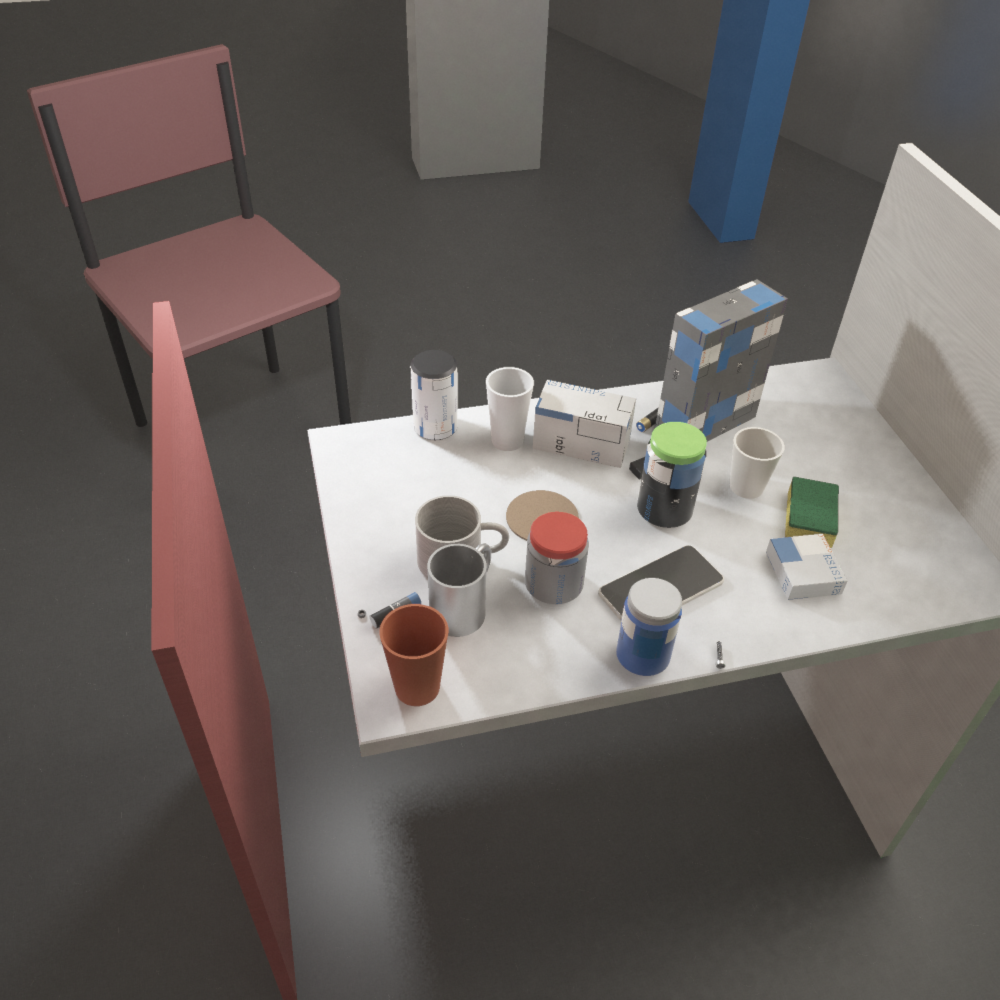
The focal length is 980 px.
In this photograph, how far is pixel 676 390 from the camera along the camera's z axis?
4.553ft

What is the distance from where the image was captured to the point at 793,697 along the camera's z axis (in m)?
1.960

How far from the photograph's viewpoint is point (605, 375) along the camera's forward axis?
269.1 cm

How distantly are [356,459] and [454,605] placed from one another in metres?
0.357

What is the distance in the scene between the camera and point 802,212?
3370 millimetres

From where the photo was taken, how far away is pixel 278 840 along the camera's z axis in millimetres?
1645

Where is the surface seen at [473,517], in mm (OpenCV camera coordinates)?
(-34, 23, 1260)

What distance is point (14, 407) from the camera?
2.532 m

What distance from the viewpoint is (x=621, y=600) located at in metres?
1.232

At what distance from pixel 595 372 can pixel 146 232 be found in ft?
5.150

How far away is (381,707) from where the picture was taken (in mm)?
1122

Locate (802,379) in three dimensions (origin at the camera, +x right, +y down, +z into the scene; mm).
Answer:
(488, -195, 1579)

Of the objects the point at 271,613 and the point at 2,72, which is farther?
the point at 2,72

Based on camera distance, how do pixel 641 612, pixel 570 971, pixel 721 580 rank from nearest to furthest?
pixel 641 612 < pixel 721 580 < pixel 570 971

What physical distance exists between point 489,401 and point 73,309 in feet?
6.417

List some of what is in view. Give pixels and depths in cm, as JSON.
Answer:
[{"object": "mug", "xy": [451, 526], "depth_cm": 129.6}]

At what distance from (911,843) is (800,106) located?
9.419ft

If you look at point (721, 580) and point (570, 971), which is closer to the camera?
point (721, 580)
